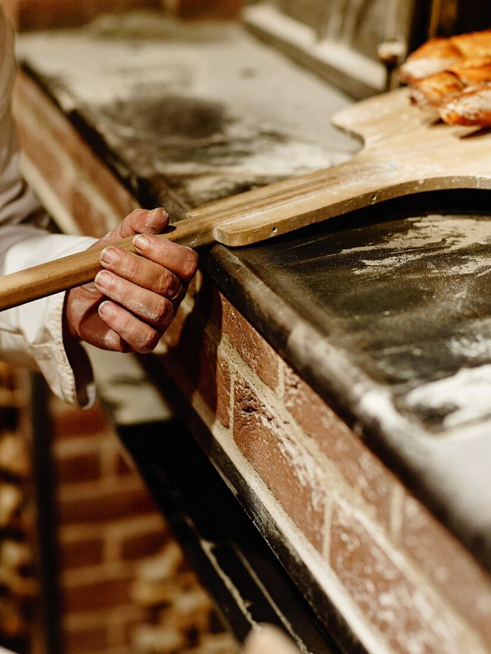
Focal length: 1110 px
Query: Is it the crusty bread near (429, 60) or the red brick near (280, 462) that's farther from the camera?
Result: crusty bread
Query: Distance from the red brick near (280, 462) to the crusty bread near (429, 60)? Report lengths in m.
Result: 0.436
